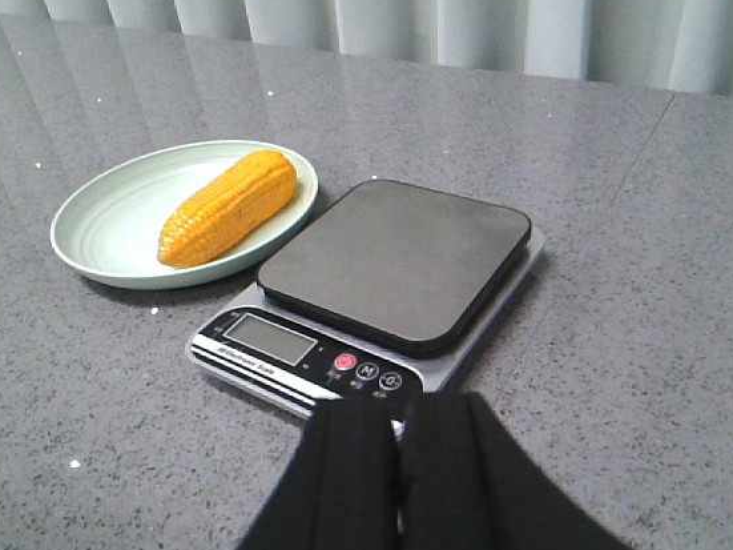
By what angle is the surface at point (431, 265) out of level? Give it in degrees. 1 deg
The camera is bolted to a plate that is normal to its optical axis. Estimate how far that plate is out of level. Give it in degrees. 54 deg
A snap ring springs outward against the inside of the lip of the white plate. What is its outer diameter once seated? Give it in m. 0.19m
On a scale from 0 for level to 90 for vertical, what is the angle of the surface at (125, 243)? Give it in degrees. 4 deg
